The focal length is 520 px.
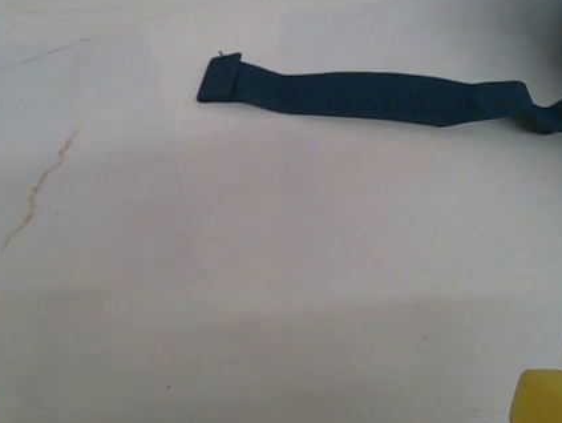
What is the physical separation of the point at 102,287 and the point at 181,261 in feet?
0.089

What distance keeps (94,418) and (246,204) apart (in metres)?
0.085

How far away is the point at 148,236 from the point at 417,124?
11.3 centimetres

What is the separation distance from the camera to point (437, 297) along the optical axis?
0.166 meters

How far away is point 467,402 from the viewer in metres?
0.147

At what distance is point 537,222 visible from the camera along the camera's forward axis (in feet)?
0.596

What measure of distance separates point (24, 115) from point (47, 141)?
0.074 feet

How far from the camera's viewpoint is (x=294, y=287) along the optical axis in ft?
0.550

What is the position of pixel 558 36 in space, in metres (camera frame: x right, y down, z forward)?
(0.125, -0.079, 0.243)

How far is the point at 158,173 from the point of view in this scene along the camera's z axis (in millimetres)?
197

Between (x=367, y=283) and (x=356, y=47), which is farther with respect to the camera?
(x=356, y=47)

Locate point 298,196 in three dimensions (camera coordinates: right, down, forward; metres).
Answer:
(0.006, -0.006, 0.190)

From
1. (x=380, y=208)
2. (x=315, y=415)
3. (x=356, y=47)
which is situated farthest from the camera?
(x=356, y=47)

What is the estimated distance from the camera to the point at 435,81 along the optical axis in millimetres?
215

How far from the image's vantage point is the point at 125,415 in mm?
144

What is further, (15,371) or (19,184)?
(19,184)

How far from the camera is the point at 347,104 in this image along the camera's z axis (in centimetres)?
21.4

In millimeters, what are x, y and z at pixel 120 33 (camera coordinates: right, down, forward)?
(-80, -88, 252)

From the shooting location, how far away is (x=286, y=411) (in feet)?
0.475

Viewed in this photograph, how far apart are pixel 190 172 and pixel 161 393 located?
0.083 m

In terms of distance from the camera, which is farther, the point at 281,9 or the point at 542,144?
the point at 281,9

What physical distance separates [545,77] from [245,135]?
128mm

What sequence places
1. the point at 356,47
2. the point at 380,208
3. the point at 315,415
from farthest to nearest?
1. the point at 356,47
2. the point at 380,208
3. the point at 315,415
